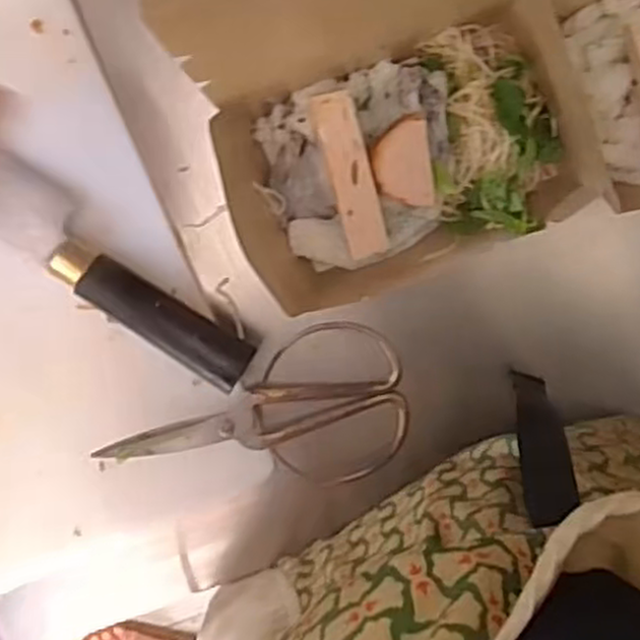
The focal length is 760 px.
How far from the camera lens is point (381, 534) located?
1.385ft

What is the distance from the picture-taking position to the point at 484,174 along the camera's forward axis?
0.423 meters

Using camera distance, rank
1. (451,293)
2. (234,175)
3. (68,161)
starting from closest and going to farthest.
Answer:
(234,175)
(68,161)
(451,293)

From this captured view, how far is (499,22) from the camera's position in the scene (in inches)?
16.61

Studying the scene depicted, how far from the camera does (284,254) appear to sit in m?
0.439

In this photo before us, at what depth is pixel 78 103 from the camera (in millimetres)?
443

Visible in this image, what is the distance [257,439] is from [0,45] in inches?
11.00

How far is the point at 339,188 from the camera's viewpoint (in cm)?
41.7

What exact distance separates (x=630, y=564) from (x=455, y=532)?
0.102 meters

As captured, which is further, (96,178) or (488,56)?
(96,178)

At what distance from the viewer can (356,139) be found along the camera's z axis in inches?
15.96

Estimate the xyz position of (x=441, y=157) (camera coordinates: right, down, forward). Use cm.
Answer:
(7.0, -9.4, 42.4)

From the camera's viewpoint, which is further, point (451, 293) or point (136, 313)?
point (451, 293)

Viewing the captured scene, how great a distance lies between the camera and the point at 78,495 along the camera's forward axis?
50.4 centimetres

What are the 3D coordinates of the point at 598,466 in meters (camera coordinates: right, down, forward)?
(0.134, 0.067, 0.374)

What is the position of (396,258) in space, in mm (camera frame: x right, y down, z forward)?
(47, -39, 455)

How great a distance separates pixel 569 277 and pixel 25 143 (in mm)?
500

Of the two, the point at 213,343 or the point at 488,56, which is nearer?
the point at 488,56

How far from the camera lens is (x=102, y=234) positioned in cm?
46.3

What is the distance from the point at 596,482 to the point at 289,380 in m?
0.200

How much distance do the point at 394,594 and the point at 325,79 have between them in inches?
10.61

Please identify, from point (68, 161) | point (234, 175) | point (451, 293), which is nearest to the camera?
point (234, 175)

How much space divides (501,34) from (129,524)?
1.242 feet
